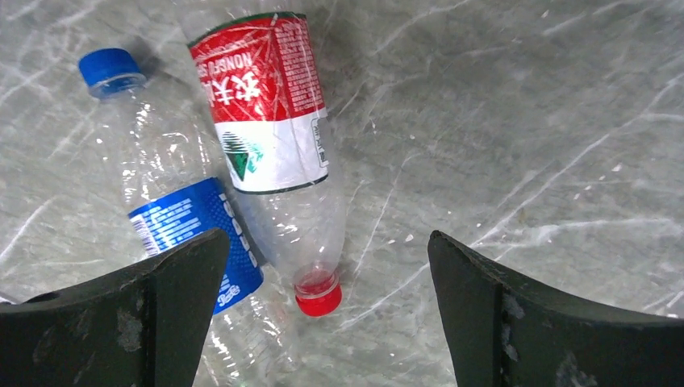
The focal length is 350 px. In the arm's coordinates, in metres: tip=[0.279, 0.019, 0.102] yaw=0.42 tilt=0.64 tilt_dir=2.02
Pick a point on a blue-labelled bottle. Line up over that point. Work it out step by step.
Blue-labelled bottle: at (155, 145)
Going straight down, the gripper lands at: (334, 195)
Offset right in the image ≈ -0.125 m
Offset up in the image ≈ 0.027 m
Image right, in the arm's axes = (cos(yaw), sin(yaw)) = (cos(0.42), sin(0.42)) = (0.913, 0.408)
Image up, in the arm's axes = (-sin(yaw), cos(yaw)) = (-0.408, 0.913)
Move = offset right · image right + offset up · image up = -0.125 · (0.913, 0.408) + 0.027 · (-0.408, 0.913) = (-0.125, -0.026) m
Target = tip + move = (0.279, 0.019) + (-0.125, -0.026) = (0.154, -0.007) m
Length of the move = √((-0.125)² + (-0.026)²) = 0.128 m
Lined up before the move (within 0.02 m)? 0.128 ≥ 0.02, so no
